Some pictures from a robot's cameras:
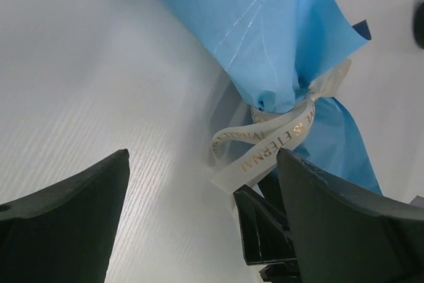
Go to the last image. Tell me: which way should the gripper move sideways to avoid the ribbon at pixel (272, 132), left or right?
left
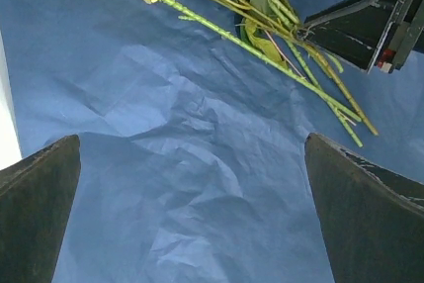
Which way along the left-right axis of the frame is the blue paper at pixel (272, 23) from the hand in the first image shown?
right
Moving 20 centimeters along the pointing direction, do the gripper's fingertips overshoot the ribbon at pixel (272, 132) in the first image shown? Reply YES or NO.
YES.
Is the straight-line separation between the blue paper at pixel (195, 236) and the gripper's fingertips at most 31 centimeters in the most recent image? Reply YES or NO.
YES.
